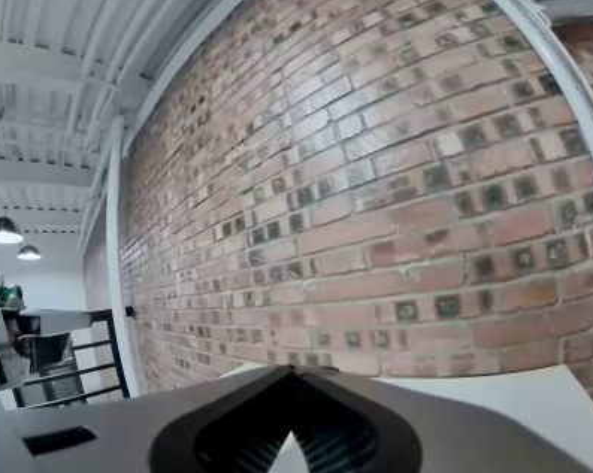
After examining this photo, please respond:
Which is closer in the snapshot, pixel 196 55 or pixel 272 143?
pixel 272 143

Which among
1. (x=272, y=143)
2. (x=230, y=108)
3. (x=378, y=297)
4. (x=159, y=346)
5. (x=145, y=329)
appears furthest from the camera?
(x=145, y=329)

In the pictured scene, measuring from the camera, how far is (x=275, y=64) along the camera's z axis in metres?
0.666

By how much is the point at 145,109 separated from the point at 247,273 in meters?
1.672

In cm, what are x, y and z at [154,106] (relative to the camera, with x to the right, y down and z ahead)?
(-101.4, -95.8, 136.6)

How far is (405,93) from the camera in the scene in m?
0.430

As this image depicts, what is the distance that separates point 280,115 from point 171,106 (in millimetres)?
976

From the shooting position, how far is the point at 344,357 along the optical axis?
48.4cm

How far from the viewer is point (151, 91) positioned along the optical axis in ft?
4.569

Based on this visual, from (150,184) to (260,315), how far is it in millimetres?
1184

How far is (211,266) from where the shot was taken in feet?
2.653

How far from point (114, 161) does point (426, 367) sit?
2.253 m

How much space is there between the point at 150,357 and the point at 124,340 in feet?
0.795

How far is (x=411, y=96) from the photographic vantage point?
42.2cm

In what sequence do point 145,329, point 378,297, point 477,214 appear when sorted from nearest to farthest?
point 477,214, point 378,297, point 145,329

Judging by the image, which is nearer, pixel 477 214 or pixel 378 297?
pixel 477 214

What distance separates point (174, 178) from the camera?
1.047 meters

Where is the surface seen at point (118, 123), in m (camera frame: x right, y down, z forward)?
(-1.542, -1.025, 1.575)

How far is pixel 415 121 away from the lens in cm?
41.9

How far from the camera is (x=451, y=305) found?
36.5 cm

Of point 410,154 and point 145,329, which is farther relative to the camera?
point 145,329

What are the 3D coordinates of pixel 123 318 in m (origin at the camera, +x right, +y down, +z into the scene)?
(-1.265, 0.579, 1.333)

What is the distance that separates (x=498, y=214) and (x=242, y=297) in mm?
695
